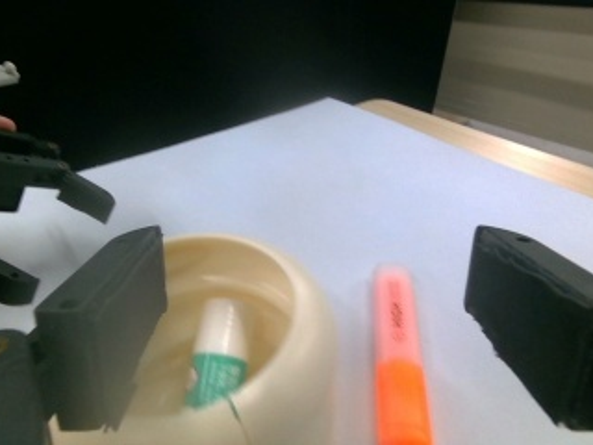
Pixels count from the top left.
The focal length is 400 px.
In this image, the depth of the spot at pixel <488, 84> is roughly one hundred fifty-three centimetres.
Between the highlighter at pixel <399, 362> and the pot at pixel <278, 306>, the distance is eight centimetres.
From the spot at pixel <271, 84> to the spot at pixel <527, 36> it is ninety-seven centimetres.
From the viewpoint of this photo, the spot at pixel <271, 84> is ninety-five centimetres away.
